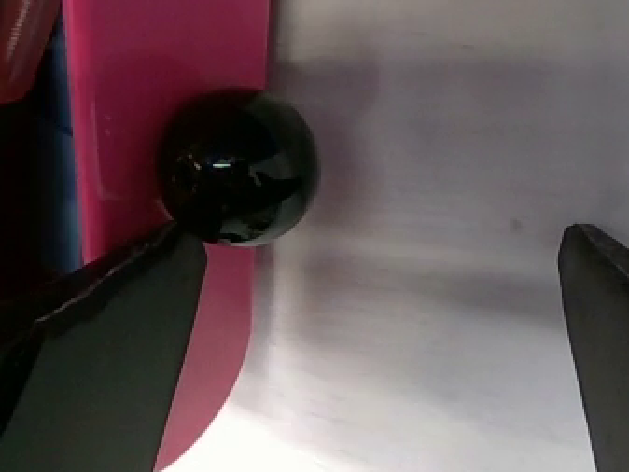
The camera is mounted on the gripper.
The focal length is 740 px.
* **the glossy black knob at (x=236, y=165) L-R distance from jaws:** left: 25 millimetres
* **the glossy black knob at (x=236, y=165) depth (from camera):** 134 millimetres
